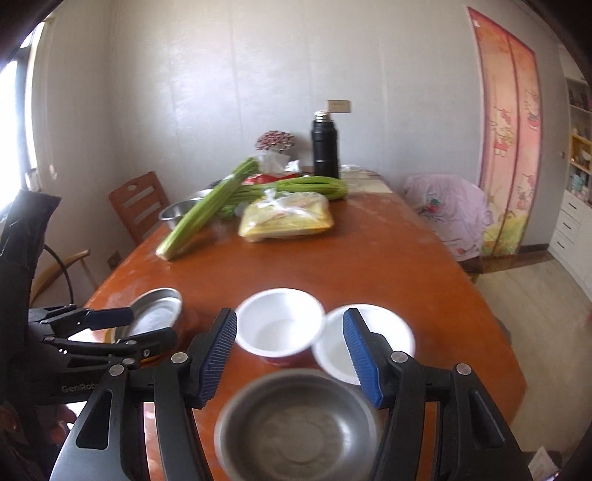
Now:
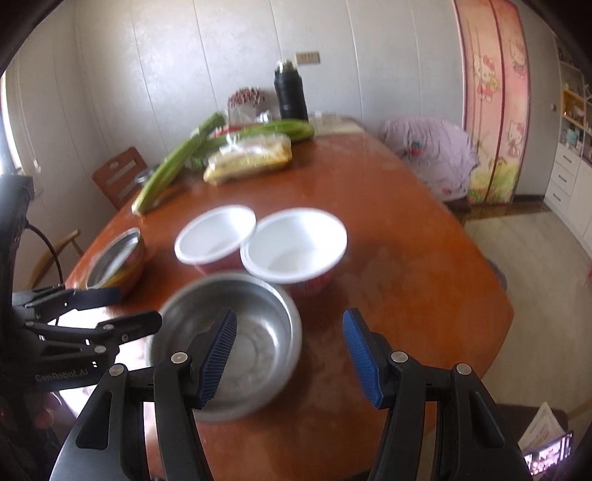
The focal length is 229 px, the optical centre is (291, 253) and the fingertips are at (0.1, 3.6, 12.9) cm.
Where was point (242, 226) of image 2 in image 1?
[302, 313]
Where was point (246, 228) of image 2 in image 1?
[312, 321]
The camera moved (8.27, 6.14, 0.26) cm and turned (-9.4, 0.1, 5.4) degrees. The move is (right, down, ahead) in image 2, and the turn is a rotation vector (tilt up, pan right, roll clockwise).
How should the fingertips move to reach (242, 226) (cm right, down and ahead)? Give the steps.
In image 1: (302, 313)
Lens distortion: small
Without the rotation = (302, 313) rotated by (9.4, -0.1, -5.4) degrees = (305, 273)
Shift in x = 305 − 242 = 63 px
Pixels from centre = 305 − 291 = 14 px
Depth = (focal length × move right − pixels from centre × move ahead) ÷ shift = (229 × 8.27 − 14 × 0.26) ÷ 63 = (1893.83 − 3.64) ÷ 63 = 1890.19 ÷ 63 = 30.0 cm
Right of the camera ≈ -6.6 cm
Down from the camera ≈ -3.5 cm
Offset = (right, down, depth) − fingertips = (-6.6, -3.5, 30.0) − (0.1, 3.6, 12.9) = (-6.7, -7.1, 17.1) cm
Between the fingers? no
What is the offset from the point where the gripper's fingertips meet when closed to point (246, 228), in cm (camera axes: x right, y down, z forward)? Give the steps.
In image 1: (312, 321)
Lens distortion: small
Without the rotation = (312, 321) rotated by (9.4, -0.1, -5.4) degrees = (315, 280)
Shift in x = 315 − 246 = 69 px
Pixels from centre = 315 − 291 = 24 px
Depth = (focal length × move right − pixels from centre × move ahead) ÷ shift = (229 × 8.27 − 24 × 0.26) ÷ 69 = (1893.83 − 6.24) ÷ 69 = 1887.59 ÷ 69 = 27.4 cm
Right of the camera = (x − centre x) × depth ÷ focal length = (246 − 291) × 27.4 ÷ 229 = -5.4 cm
Down from the camera = (y − centre y) × depth ÷ focal length = (228 − 253) × 27.4 ÷ 229 = -3.0 cm
Offset = (right, down, depth) − fingertips = (-5.4, -3.0, 27.4) − (0.1, 3.6, 12.9) = (-5.5, -6.6, 14.5) cm
Between the fingers? no
